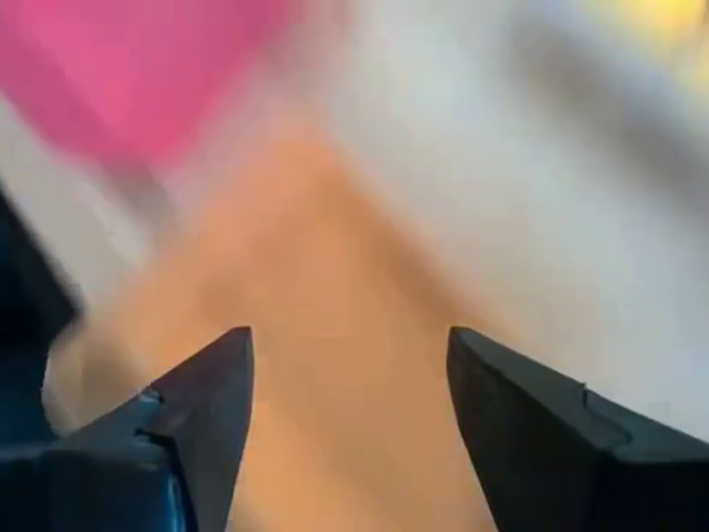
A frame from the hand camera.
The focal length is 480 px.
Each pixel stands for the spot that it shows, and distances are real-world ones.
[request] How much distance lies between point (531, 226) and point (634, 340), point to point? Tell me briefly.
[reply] They're about 6.8 cm apart.
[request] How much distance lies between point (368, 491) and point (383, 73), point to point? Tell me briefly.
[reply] 22.1 cm or so.
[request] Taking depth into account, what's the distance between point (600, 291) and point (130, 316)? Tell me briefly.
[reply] Approximately 26.4 cm.
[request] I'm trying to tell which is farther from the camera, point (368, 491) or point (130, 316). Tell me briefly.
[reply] My answer is point (130, 316).
